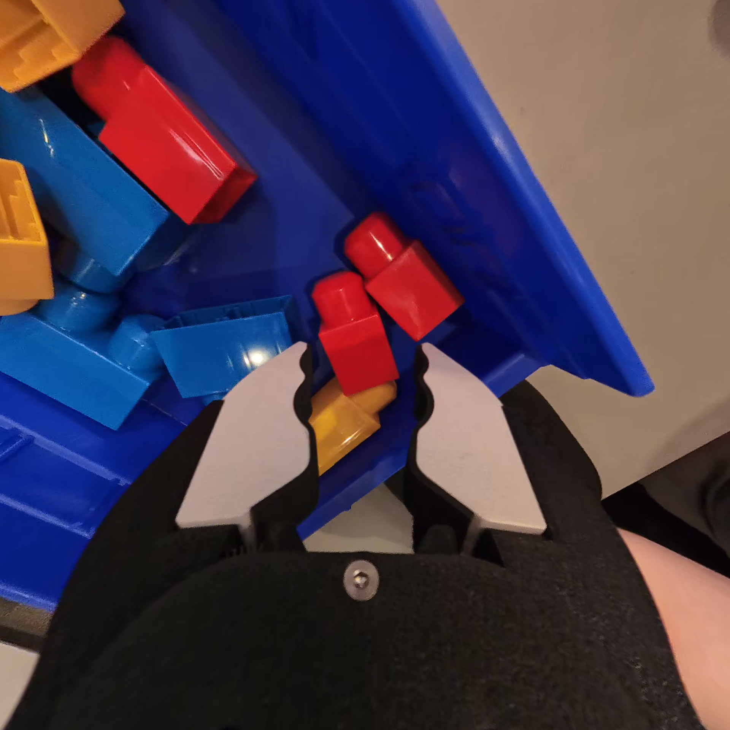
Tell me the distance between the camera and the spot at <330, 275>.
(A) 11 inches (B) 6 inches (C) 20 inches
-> (B)
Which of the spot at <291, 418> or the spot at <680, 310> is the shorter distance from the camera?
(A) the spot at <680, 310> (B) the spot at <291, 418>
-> (B)
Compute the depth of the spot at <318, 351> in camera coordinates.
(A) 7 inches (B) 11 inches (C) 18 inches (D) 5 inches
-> (A)
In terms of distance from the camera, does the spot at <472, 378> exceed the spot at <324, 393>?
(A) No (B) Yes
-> (A)
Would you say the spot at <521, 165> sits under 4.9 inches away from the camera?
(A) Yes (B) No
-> (A)
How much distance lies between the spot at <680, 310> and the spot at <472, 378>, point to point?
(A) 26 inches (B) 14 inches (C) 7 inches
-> (C)
